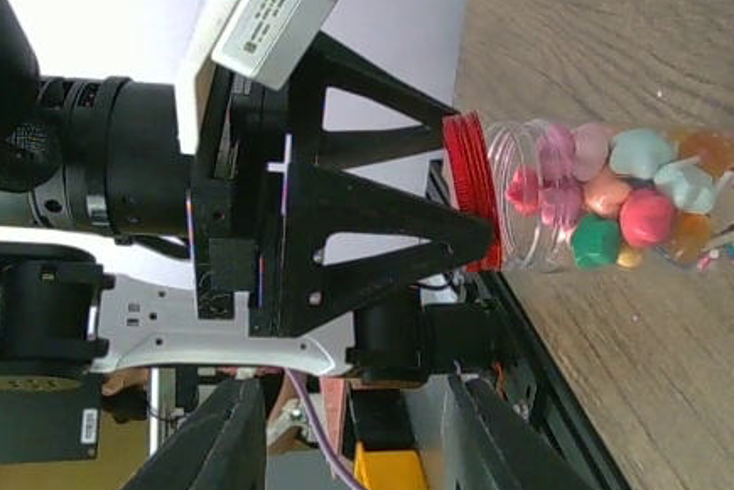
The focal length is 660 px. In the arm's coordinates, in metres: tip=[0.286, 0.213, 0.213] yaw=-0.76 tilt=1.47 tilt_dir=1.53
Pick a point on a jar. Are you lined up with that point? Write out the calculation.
Jar: pixel (591, 195)
Spot straight below the gripper: right of the image
Offset right in the image ~ -0.122 m
Offset up in the image ~ 0.089 m
Image right, in the arm's axes = (cos(yaw), sin(yaw)) = (cos(-0.76), sin(-0.76)) = (0.725, -0.689)
Image up, in the arm's axes = (-sin(yaw), cos(yaw)) = (0.689, 0.725)
Move = offset right * image right + offset up * image up = -0.122 * (0.725, -0.689) + 0.089 * (0.689, 0.725) = (-0.027, 0.149) m
Target = tip + move = (0.286, 0.213) + (-0.027, 0.149) = (0.259, 0.362) m
Length of the move = sqrt((-0.027)**2 + 0.149**2) = 0.151 m
Lined up (within 0.02 m)? 0.151 >= 0.02, so no
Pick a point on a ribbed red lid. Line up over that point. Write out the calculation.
Ribbed red lid: pixel (464, 134)
Spot straight below the gripper: right of the image
Offset right in the image ~ -0.110 m
Offset up in the image ~ 0.105 m
Image right, in the arm's axes = (cos(yaw), sin(yaw)) = (cos(-0.76), sin(-0.76)) = (0.725, -0.689)
Image up, in the arm's axes = (-sin(yaw), cos(yaw)) = (0.689, 0.725)
Move = offset right * image right + offset up * image up = -0.110 * (0.725, -0.689) + 0.105 * (0.689, 0.725) = (-0.007, 0.152) m
Target = tip + move = (0.286, 0.213) + (-0.007, 0.152) = (0.279, 0.365) m
Length of the move = sqrt((-0.007)**2 + 0.152**2) = 0.152 m
Lined up already (within 0.02 m)? 0.152 >= 0.02, so no
